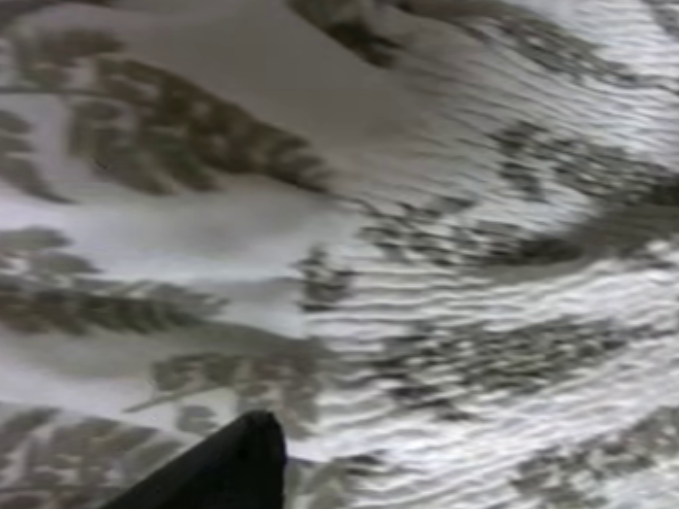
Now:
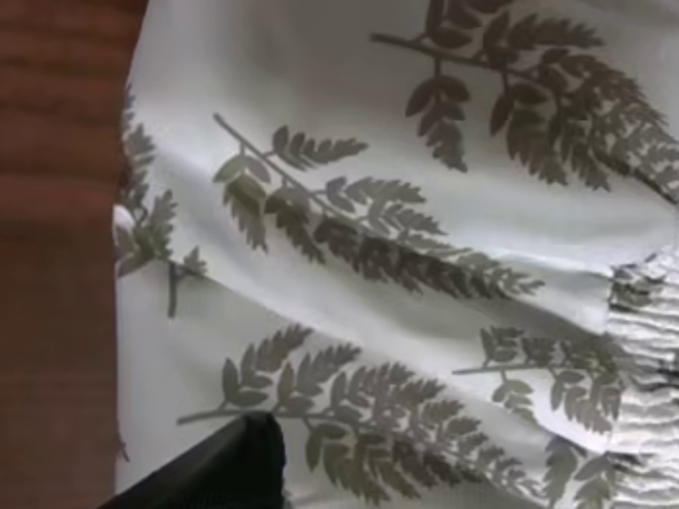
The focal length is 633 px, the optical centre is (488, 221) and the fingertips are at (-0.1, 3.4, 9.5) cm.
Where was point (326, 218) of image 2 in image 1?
out of view
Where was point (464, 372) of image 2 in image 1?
[134, 409]
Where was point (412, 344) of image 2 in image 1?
[76, 393]
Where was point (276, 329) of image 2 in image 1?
out of view
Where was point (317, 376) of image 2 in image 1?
[4, 448]
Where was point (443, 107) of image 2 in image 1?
[2, 142]
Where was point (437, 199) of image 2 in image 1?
[81, 237]
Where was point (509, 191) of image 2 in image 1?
[137, 213]
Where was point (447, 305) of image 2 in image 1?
[125, 344]
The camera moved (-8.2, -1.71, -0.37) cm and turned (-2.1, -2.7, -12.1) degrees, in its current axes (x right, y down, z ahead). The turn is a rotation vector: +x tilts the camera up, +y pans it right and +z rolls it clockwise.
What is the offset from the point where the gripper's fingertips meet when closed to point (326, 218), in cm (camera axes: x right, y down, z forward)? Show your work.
Match in image 1: out of view, so can't triangulate
Depth by eye ≈ 16.7 cm
Right of the camera = (x - centre x) * depth / focal length = (326 - 488) * 16.7 / 633 = -4.3 cm
Down from the camera = (y - centre y) * depth / focal length = (218 - 221) * 16.7 / 633 = -0.1 cm
Offset = (right, down, depth) - fingertips = (-4.3, -0.1, 16.7) - (-0.1, 3.4, 9.5) = (-4.2, -3.5, 7.2) cm
If I closed now, would that point be between the fingertips? no
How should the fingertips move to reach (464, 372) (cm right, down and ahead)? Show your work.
Match in image 1: (134, 409)
Lens distortion: small
Without the rotation = (134, 409) rotated by (2.1, 2.7, 12.1) degrees = (147, 307)
Disparity in x = 147 - 464 = -317 px
Pixels from centre = 147 - 488 = -341 px
Depth = (focal length * move right - pixels from centre * move ahead) / disparity = (633 * (-8.2) - (-341) * (-0.37)) / (-317) = (-5190.6 - 126.17) / (-317) = -5316.77 / (-317) = 16.8 cm
Right of the camera = (x - centre x) * depth / focal length = (464 - 488) * 16.8 / 633 = -0.6 cm
Down from the camera = (y - centre y) * depth / focal length = (372 - 221) * 16.8 / 633 = 4.0 cm
Offset = (right, down, depth) - fingertips = (-0.6, 4.0, 16.8) - (-0.1, 3.4, 9.5) = (-0.5, 0.6, 7.3) cm
If I closed now, would that point be between the fingertips? no
